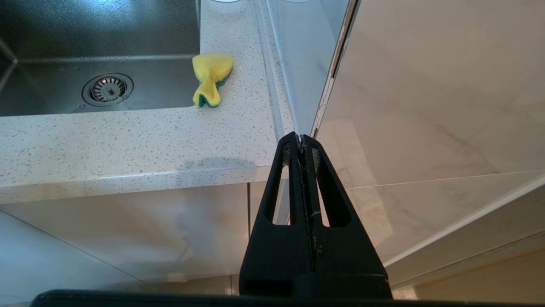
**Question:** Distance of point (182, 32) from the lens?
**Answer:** around 66.4 centimetres

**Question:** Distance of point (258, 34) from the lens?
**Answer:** around 44.9 centimetres

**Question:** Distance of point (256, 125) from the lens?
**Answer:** around 34.2 centimetres

